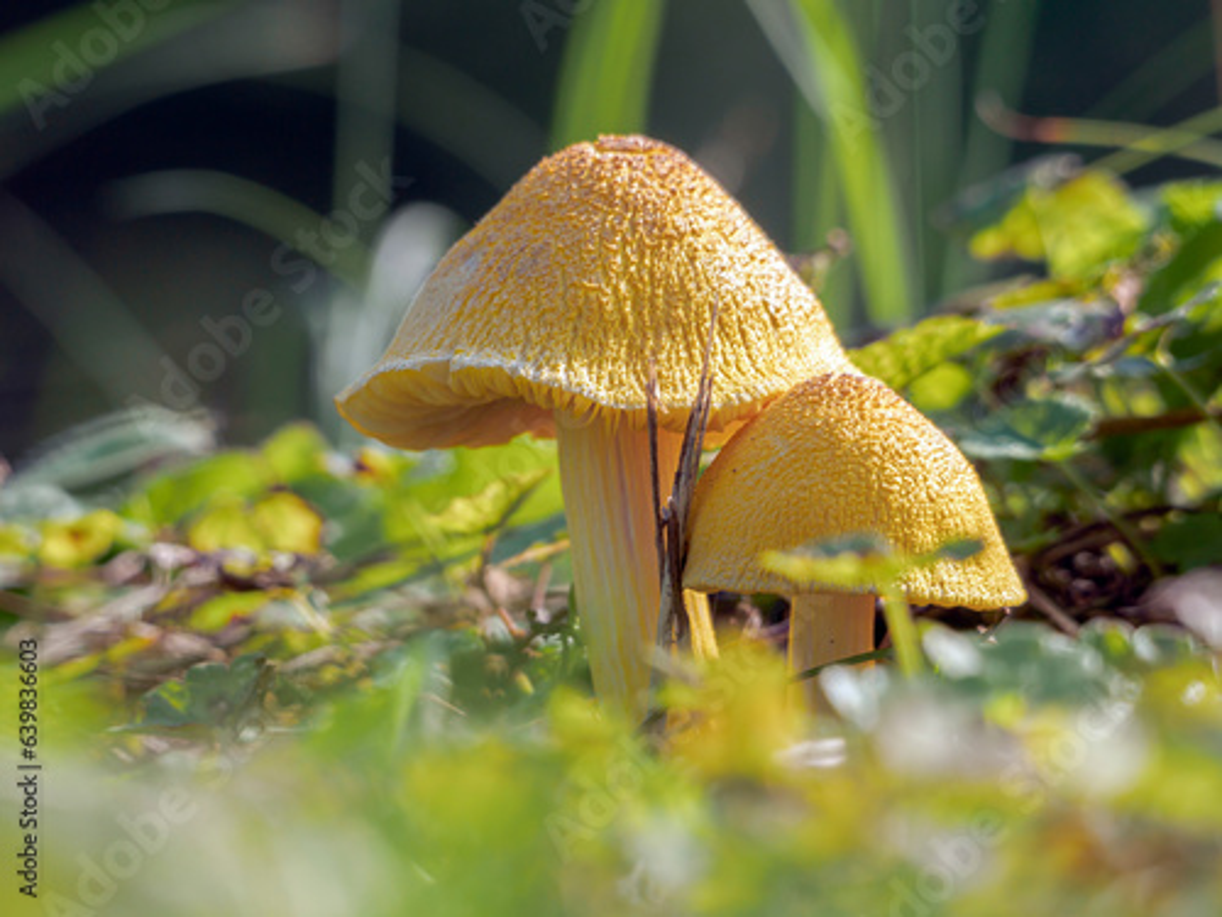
the yellow mushroom cap at [597, 309] overall length	2 inches
the yellow mushroom cap at [597, 309] depth (from camera)	7 inches
